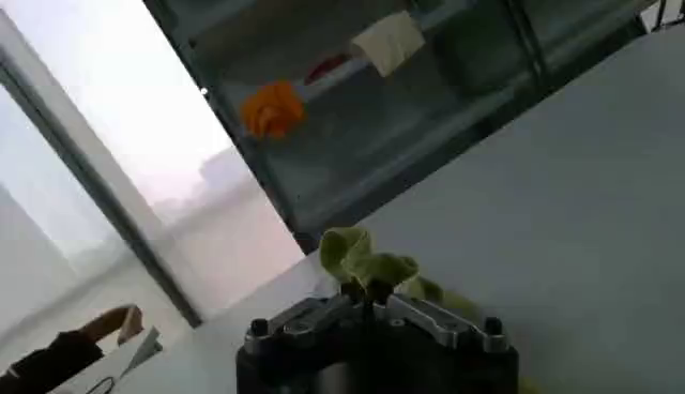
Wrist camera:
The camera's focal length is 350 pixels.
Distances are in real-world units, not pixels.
[request] Please compute the straight-line distance between pixel (471, 183) and pixel (35, 51).
[reply] 1.85 m.
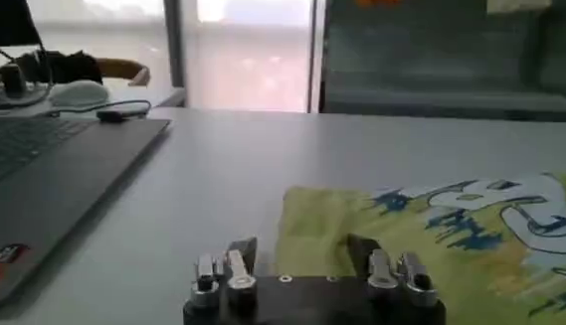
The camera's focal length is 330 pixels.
[request] Please compute the straight-line distance between pixel (282, 20) and pixel (523, 65).
[reply] 1.10 m.
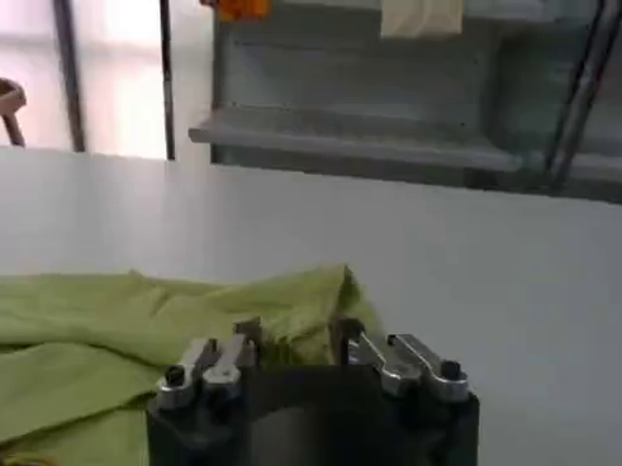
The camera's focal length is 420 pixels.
[request] Please compute the straight-line distance between pixel (440, 265) and pixel (392, 148).
[reply] 0.78 m.
